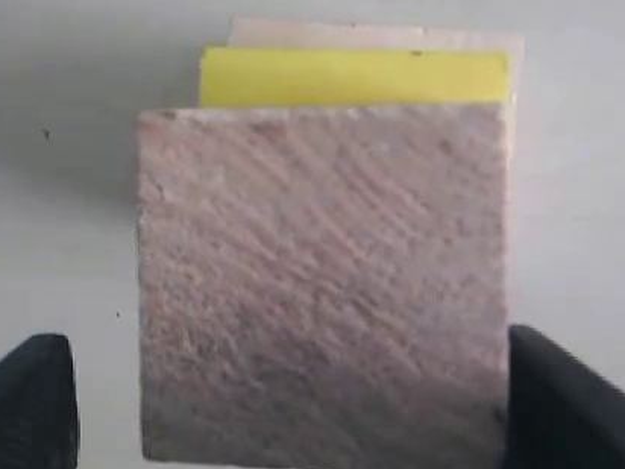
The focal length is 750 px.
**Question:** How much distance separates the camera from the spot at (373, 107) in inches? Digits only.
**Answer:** 3.7

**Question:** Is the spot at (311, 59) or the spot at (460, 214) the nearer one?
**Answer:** spot at (460, 214)

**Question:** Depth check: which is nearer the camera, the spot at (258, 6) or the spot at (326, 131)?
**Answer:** spot at (326, 131)

